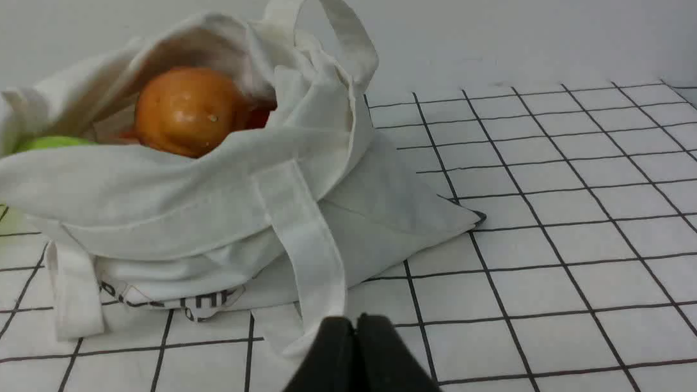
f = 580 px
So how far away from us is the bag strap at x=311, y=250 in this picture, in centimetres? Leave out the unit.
28.0
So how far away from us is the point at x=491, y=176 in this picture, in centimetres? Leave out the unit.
45.2
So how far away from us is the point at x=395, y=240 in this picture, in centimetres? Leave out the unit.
34.2
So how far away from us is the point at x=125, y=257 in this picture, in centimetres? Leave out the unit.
28.0
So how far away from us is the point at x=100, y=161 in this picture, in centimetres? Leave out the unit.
25.2
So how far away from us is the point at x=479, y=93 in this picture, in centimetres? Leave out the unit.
56.8
